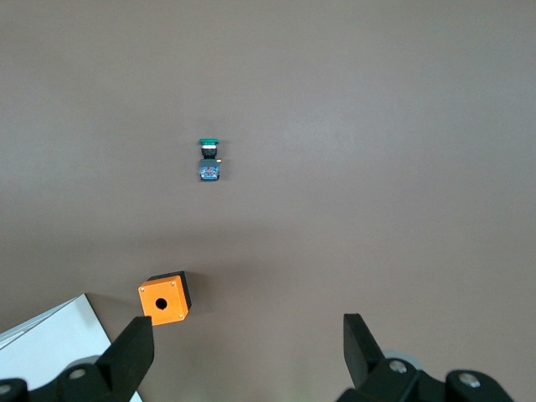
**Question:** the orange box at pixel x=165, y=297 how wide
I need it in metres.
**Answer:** Just about 0.085m.

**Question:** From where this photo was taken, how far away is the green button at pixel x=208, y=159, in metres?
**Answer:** The green button at pixel x=208, y=159 sits about 0.616m away.

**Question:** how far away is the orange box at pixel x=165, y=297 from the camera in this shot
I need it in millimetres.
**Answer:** It's 600mm away.

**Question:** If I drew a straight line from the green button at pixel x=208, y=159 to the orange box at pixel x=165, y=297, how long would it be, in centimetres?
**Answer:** The distance is about 27.0cm.

